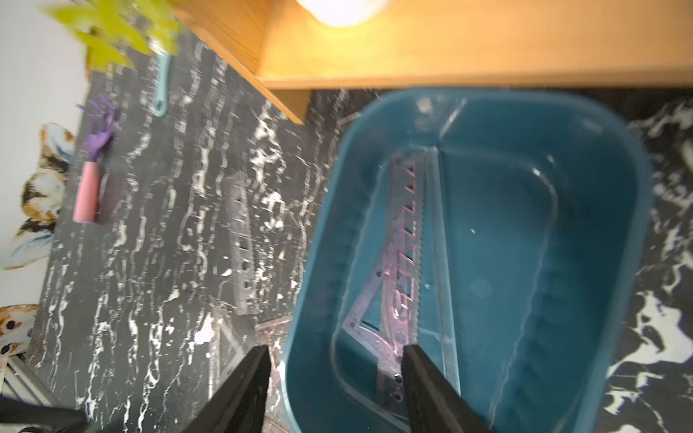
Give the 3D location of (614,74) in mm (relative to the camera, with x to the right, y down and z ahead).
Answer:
(139, -67, 121)

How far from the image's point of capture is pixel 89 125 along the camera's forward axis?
484 mm

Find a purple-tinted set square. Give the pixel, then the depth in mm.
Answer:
(362,322), 221 mm

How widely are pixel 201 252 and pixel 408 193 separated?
0.27 m

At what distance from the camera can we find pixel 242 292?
286 mm

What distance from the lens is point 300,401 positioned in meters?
0.18

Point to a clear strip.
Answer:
[439, 270]

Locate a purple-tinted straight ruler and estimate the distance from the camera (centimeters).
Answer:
(407,240), 21.5 centimeters

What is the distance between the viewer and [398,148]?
0.717 feet

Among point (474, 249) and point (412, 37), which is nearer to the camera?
point (412, 37)

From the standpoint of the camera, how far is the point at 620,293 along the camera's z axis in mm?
112

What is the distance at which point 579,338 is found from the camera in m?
0.13

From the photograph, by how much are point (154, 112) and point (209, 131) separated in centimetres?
14.2

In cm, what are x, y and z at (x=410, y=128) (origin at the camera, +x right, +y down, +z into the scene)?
(6.1, -6.9, 19.9)

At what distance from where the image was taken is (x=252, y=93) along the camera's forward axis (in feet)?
1.04

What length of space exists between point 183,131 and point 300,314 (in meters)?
0.34

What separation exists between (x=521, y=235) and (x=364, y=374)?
0.548 ft

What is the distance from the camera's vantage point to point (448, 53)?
0.490ft

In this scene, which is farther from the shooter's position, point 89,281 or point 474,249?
point 89,281
